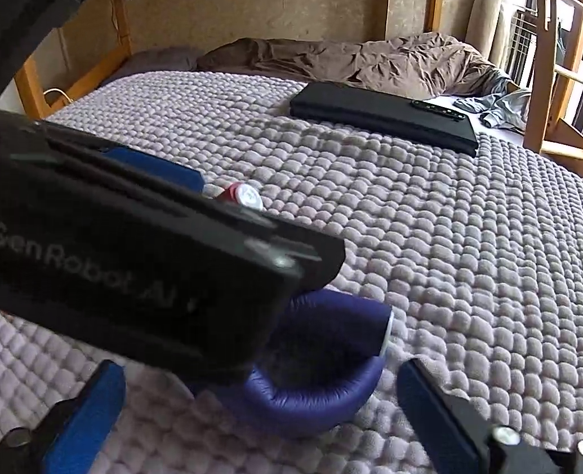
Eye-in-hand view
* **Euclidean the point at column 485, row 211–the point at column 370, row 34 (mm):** 2437
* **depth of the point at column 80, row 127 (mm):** 288
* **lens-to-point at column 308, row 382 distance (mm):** 102
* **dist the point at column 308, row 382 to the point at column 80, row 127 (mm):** 324
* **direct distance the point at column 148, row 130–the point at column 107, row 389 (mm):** 234
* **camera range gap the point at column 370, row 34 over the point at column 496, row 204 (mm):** 1921
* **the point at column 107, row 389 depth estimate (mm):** 88
